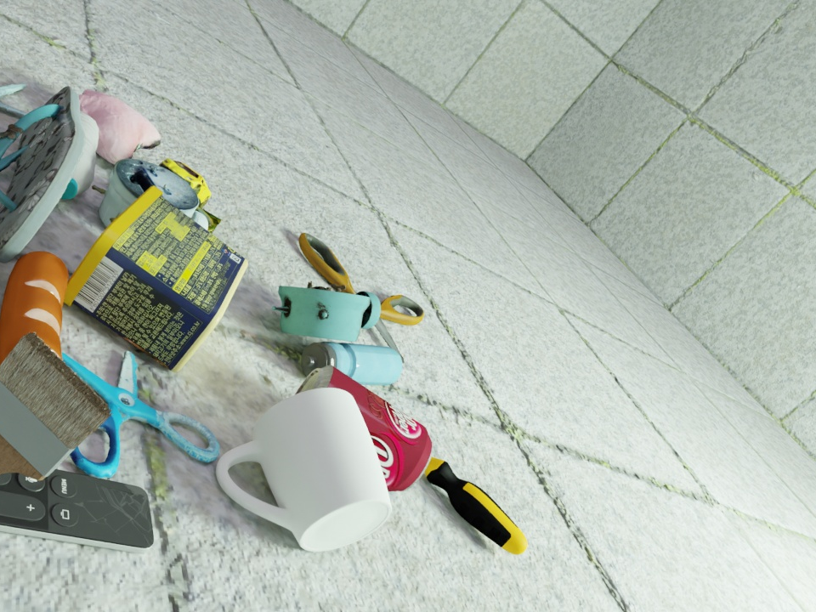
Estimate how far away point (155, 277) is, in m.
0.591
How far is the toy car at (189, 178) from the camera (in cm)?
82.8
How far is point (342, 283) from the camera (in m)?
0.935
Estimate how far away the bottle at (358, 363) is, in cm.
75.2
